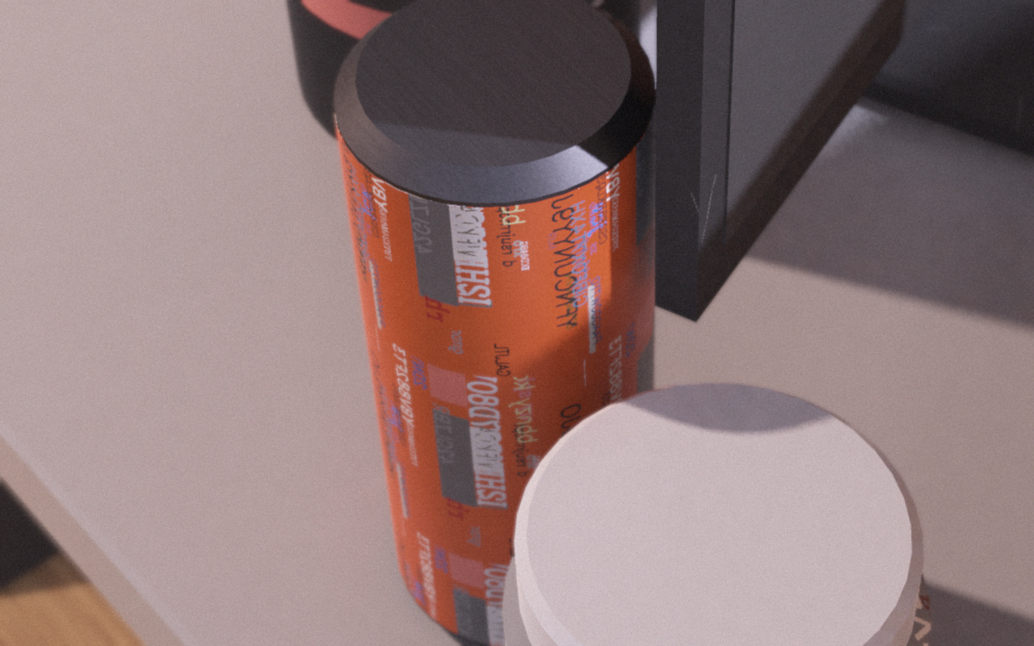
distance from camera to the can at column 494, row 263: 35.4 cm
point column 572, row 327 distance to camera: 36.9 cm
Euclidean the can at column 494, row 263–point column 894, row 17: 10.2 cm
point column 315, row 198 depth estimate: 53.1 cm
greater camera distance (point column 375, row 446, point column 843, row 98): Point column 375, row 446
